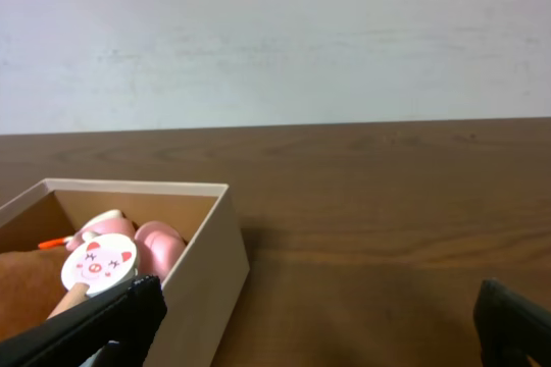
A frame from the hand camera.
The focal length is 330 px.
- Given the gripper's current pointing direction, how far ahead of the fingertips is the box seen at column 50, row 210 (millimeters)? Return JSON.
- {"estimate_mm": 190}
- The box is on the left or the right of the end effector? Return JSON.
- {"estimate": "left"}
